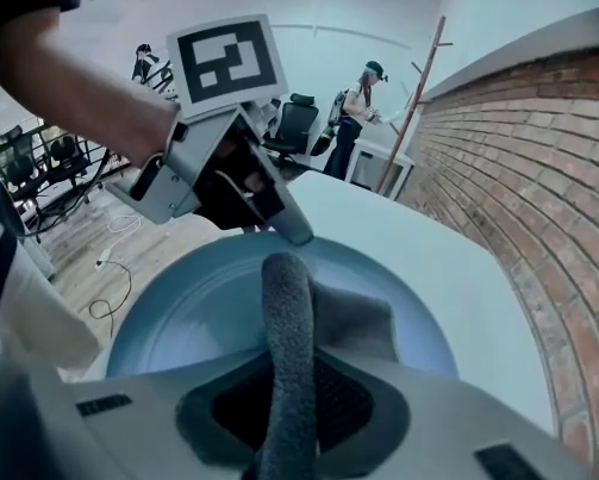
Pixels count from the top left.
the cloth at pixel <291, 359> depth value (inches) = 3.2
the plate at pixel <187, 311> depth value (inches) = 5.0
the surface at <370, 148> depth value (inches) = 62.2
